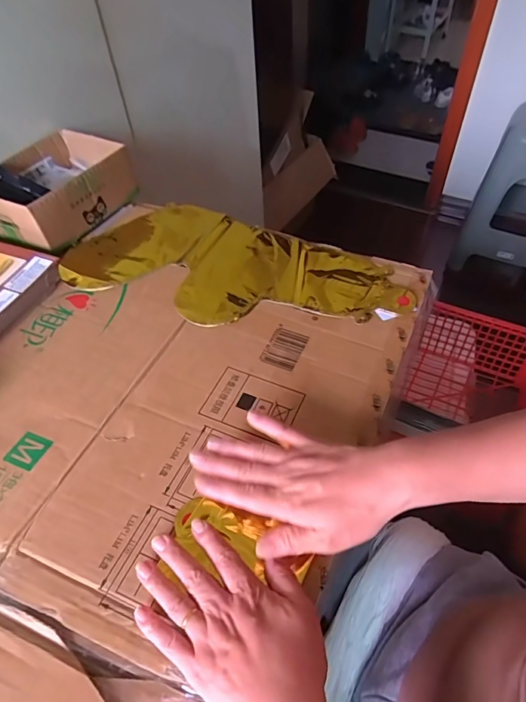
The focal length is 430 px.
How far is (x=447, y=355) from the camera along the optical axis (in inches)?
38.67

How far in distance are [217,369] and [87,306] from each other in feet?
0.649

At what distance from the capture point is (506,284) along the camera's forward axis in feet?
6.402

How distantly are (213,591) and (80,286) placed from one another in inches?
16.61

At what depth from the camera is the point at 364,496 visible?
1.002 ft

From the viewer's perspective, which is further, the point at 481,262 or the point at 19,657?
the point at 481,262

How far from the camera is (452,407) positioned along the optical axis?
0.891 meters

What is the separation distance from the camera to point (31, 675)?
0.953 ft

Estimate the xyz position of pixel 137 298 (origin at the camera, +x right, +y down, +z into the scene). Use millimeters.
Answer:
(-153, -62, 555)

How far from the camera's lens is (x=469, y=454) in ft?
1.029

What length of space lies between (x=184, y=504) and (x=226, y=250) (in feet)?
1.121

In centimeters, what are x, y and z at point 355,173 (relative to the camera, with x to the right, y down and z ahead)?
(56.3, -104.9, 268.6)

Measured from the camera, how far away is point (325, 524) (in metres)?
0.303

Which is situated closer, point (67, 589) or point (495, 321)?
point (67, 589)

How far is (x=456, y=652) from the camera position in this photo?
328mm

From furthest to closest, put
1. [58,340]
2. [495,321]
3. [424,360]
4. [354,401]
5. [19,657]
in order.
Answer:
[424,360] → [495,321] → [58,340] → [354,401] → [19,657]

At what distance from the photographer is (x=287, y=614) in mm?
280

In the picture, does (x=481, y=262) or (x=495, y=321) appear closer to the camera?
(x=495, y=321)

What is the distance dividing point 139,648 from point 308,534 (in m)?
0.148

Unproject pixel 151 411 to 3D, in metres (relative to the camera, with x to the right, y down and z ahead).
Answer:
(-0.111, 0.062, 0.434)

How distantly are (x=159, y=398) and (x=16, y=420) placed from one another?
0.460ft

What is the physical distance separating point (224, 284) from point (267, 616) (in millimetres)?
375

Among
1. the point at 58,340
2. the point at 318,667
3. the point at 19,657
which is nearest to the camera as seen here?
the point at 318,667
